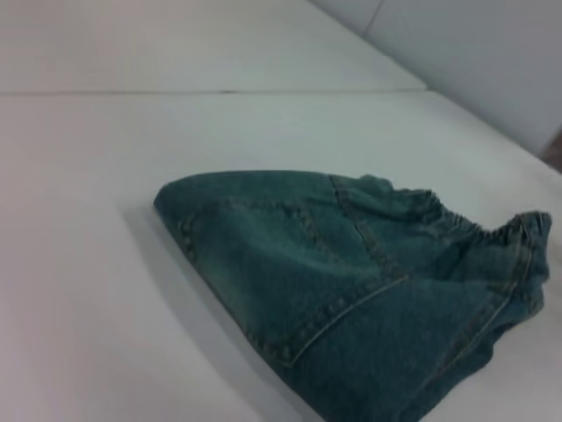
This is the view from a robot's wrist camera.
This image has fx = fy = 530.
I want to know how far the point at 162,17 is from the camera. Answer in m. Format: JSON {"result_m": 0.708}
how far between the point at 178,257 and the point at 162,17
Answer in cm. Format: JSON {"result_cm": 46.6}
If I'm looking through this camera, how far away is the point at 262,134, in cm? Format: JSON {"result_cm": 54.7}
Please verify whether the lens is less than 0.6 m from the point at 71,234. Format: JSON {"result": true}
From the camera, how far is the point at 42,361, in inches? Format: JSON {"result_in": 10.1}
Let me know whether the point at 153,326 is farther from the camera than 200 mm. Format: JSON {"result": true}
